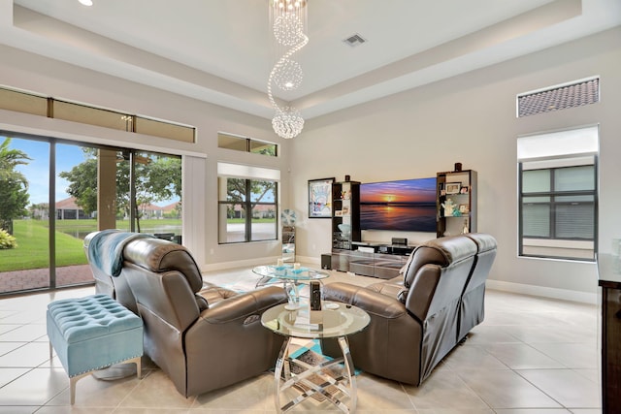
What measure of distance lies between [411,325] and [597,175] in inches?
163

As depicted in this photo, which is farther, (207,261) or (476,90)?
(207,261)

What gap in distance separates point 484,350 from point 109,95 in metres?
6.40

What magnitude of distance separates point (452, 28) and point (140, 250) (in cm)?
498

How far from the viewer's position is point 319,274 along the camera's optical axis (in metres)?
4.07

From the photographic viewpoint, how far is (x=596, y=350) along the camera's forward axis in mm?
2742

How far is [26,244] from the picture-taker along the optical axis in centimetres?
463

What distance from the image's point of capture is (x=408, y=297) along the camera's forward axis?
6.94ft

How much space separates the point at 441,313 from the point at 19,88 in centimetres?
612

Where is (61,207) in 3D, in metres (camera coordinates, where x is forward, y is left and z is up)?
(4.88, 4.07, -0.02)

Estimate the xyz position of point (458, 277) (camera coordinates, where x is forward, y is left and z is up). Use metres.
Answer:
(2.33, -1.16, -0.55)

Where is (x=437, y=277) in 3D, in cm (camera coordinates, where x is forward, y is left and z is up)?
(199, -84, -47)

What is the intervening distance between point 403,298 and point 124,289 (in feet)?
7.81

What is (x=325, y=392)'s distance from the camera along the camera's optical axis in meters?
2.05

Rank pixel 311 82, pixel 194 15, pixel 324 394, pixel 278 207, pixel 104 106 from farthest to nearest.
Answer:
1. pixel 278 207
2. pixel 311 82
3. pixel 104 106
4. pixel 194 15
5. pixel 324 394

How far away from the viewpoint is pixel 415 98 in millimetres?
5754

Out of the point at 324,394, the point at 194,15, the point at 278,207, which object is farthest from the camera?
the point at 278,207

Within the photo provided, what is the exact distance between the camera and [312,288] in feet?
6.70

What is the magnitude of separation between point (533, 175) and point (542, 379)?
3.56m

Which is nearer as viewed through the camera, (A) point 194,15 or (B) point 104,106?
(A) point 194,15

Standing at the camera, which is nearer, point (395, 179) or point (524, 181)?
point (524, 181)

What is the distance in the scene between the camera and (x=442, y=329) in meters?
2.36

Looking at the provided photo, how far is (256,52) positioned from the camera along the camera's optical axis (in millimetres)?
5043
